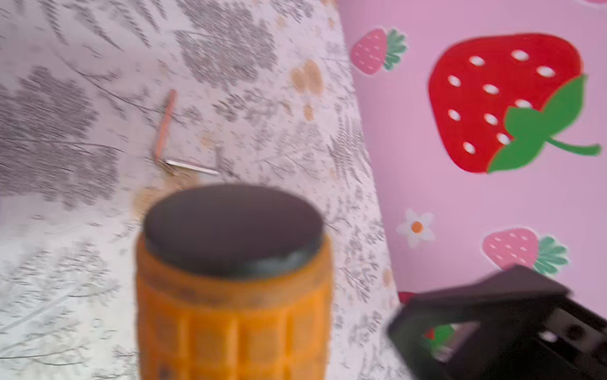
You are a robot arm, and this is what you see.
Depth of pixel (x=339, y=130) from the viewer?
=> 55.0 cm
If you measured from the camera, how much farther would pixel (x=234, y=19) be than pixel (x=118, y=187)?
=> 15.7 cm
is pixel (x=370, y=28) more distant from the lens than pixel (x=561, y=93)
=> Yes
